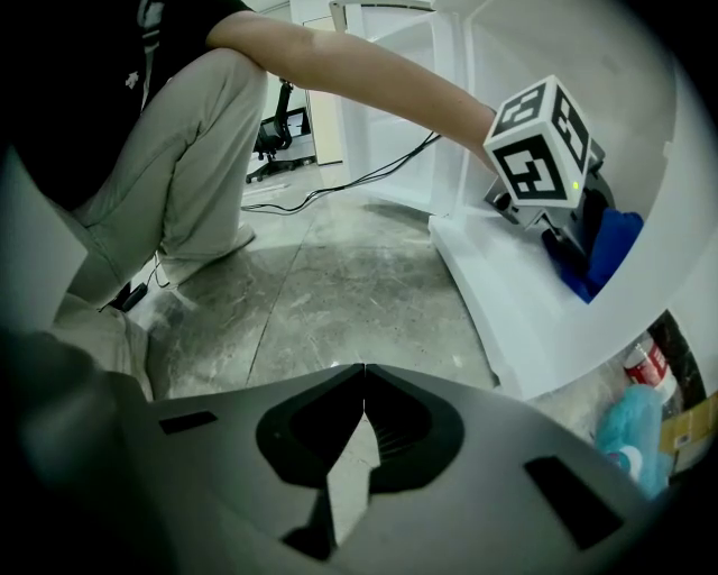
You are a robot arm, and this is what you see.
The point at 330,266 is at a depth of 290 millimeters.
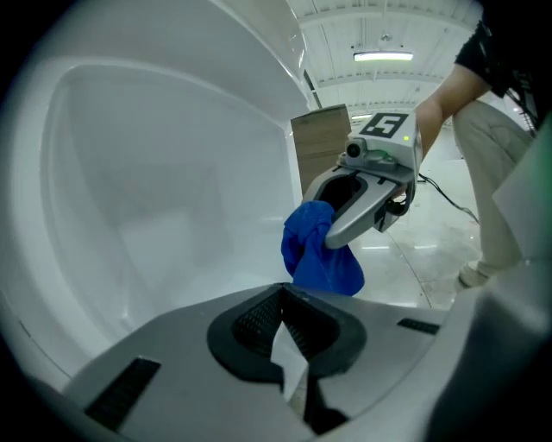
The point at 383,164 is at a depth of 113 millimeters.
